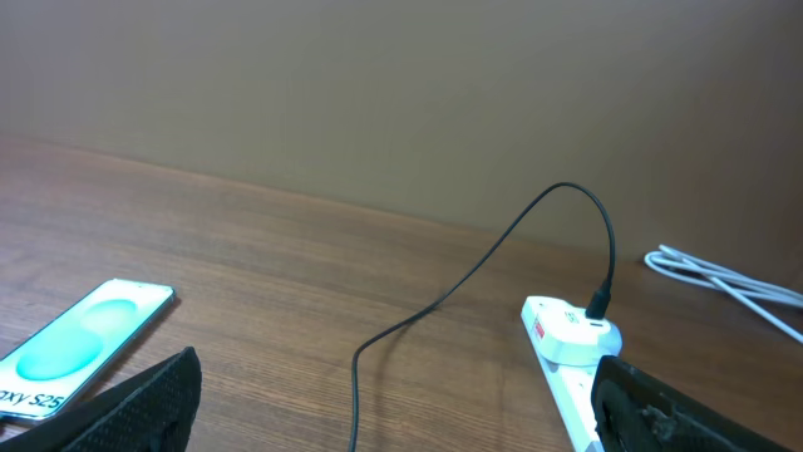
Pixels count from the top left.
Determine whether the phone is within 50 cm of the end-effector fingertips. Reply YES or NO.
YES
